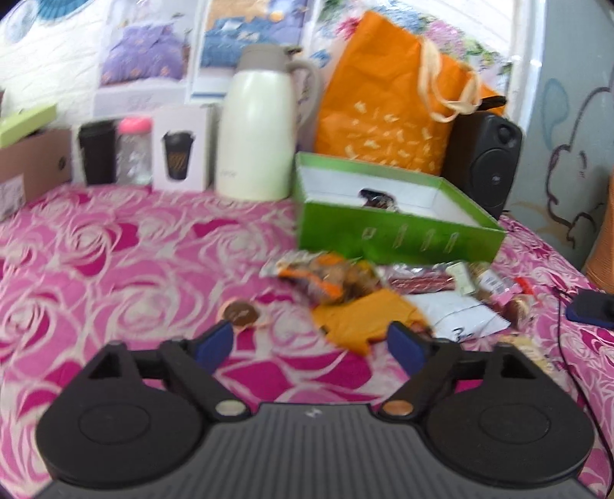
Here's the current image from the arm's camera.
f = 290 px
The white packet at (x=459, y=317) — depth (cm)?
24.0
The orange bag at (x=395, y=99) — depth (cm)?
44.5
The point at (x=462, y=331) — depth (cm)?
22.6
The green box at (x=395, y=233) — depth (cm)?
30.8
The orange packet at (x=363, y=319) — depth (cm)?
22.4
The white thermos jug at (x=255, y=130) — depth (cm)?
38.9
